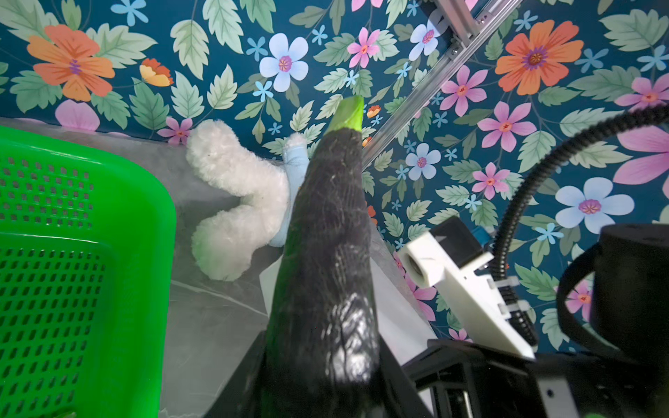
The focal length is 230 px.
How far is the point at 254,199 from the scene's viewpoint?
1.104 feet

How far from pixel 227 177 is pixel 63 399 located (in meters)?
0.227

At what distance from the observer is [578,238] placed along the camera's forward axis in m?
0.416

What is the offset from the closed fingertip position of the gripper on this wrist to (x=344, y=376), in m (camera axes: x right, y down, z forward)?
(0.006, -0.010, -0.034)

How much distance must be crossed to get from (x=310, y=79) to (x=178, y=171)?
0.270 meters

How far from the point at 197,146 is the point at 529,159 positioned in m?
0.578

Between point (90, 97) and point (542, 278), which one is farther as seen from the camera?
point (542, 278)

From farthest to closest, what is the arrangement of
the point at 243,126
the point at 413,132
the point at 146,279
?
the point at 413,132, the point at 243,126, the point at 146,279

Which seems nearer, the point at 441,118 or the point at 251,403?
the point at 251,403

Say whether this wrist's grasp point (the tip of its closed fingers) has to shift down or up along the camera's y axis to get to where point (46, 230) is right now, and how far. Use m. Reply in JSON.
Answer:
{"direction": "up", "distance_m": 0.032}

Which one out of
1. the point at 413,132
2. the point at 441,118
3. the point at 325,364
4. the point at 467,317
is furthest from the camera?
the point at 413,132

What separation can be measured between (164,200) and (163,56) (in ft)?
0.694

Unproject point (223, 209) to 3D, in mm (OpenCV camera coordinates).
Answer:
(-159, 0, 372)

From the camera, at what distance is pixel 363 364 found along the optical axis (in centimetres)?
6.4

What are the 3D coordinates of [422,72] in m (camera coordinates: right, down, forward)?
(0.226, -0.292, 0.530)

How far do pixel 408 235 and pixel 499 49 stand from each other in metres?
0.423

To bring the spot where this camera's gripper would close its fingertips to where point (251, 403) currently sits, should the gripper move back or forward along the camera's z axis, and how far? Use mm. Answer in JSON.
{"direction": "back", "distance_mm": 30}

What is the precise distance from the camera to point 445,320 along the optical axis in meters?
0.565

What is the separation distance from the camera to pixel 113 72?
0.983 ft

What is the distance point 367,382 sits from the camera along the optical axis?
6.3 cm

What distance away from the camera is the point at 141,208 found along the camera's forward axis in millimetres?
225

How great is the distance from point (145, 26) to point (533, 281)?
28.96 inches

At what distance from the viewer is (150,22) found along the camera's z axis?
0.914 ft

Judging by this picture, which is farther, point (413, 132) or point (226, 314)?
point (413, 132)

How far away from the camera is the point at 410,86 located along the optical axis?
0.548 meters

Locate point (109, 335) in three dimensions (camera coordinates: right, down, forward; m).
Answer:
(-0.197, 0.109, 0.216)

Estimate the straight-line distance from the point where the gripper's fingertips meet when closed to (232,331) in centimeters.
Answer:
23.4
